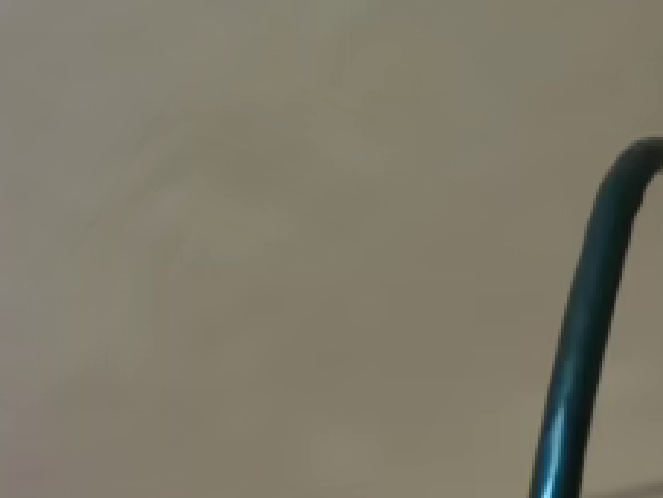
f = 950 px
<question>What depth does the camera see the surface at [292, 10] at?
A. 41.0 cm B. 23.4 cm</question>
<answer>B</answer>
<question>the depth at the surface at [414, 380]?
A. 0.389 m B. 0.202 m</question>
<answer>A</answer>
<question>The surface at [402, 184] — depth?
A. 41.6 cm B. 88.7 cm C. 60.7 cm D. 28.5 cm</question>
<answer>D</answer>
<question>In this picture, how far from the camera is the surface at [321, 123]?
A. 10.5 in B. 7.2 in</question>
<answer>A</answer>
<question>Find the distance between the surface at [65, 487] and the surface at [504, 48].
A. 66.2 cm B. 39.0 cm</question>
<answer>B</answer>
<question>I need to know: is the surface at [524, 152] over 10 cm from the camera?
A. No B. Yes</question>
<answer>B</answer>
